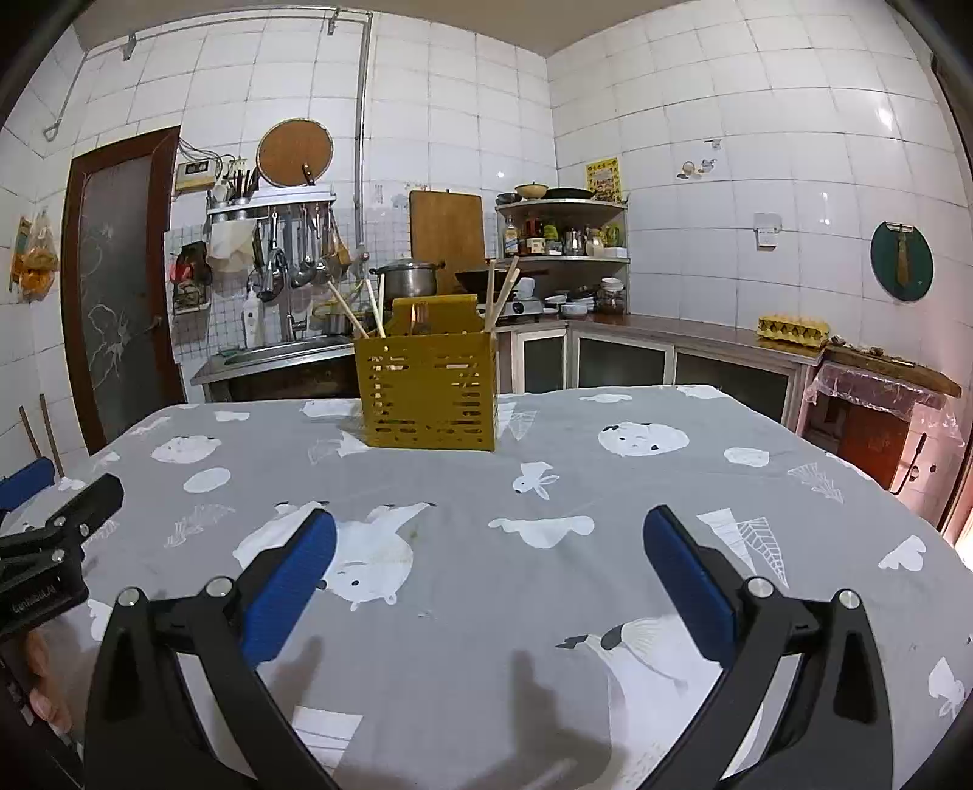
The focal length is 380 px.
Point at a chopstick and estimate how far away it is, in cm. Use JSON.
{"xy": [376, 311], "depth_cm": 44.2}
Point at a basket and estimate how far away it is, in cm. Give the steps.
Location: (427, 388)
Opposite edges: (360, 392), (494, 391)
Span in pixels = √((494 − 360)² + (392 − 391)²) = 134 px
Physical span ≈ 15.0 cm
Depth = focal length × physical span ÷ span in pixels = 380 × 15.0 ÷ 134 = 42.5 cm
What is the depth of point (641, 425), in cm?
44.3
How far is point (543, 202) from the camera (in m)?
1.783
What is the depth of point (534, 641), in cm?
17.0
